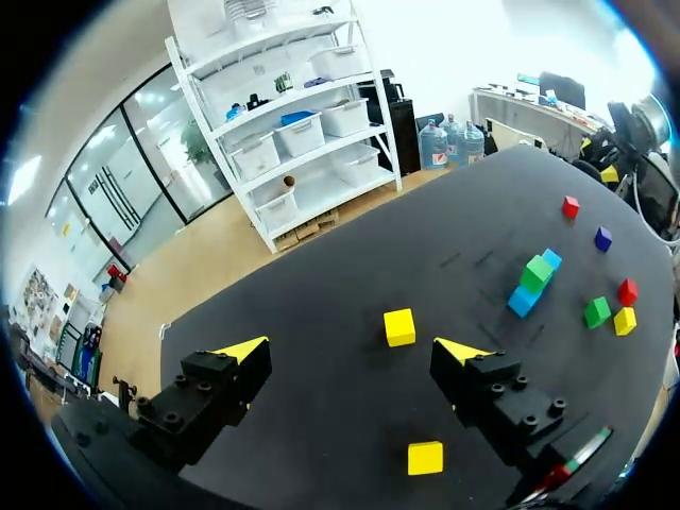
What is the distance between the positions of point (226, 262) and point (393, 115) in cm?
177.0

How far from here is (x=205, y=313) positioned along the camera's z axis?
0.336 meters

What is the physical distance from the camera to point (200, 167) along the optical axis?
216.1cm

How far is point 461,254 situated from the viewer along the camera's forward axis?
29.7cm

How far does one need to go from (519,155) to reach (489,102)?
2.382 m

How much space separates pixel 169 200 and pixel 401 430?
10.361 ft

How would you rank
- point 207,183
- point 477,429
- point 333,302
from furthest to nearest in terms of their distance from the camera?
point 207,183
point 333,302
point 477,429

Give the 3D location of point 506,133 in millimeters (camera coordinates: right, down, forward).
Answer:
(952, -770, 952)

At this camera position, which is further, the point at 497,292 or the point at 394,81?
the point at 394,81

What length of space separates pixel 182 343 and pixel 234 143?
1460 millimetres

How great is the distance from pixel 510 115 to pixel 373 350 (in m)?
3.009

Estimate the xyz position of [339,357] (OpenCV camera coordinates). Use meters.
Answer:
(-0.012, 0.114, 0.242)

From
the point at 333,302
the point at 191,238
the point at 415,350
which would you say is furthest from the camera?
the point at 191,238

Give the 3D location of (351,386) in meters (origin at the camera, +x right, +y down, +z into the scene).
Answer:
(0.001, 0.138, 0.216)

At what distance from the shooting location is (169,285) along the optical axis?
162.2 centimetres

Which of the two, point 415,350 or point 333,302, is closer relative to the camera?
point 415,350

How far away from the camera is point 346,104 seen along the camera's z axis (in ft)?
3.747

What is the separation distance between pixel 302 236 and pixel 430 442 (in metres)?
1.547

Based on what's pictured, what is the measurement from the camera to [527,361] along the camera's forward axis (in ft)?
0.564

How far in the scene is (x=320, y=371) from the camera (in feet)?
0.770

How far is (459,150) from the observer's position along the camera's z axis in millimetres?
1635

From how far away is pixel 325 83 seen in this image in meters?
1.001
